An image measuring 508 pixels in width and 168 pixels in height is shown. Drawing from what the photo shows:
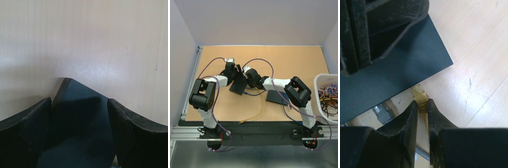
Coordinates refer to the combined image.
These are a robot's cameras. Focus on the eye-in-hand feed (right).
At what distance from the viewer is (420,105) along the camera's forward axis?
0.14 metres

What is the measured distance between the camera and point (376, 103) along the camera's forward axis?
13.6 cm

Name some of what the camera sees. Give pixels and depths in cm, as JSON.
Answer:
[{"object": "switch", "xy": [395, 66], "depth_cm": 13.4}, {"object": "grey fitting", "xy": [381, 113], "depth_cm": 14.6}]

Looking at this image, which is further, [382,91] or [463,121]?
[463,121]

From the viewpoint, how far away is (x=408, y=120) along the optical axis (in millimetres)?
89

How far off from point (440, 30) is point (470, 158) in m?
0.14

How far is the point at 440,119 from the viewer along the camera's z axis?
3.56 inches

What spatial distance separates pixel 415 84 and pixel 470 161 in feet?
0.36

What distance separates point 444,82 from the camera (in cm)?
15.6

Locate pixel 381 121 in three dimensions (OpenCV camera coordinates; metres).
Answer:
(-0.046, 0.041, 0.148)

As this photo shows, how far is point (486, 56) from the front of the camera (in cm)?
15.5

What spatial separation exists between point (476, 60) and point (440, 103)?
64mm

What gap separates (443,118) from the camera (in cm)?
9.1

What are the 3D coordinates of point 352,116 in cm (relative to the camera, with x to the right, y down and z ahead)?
(-6.9, 3.2, 13.6)

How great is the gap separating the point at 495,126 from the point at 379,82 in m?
0.14

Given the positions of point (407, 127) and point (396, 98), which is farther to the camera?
point (396, 98)

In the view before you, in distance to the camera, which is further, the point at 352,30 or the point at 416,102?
the point at 416,102

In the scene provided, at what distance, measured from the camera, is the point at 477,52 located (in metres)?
0.15
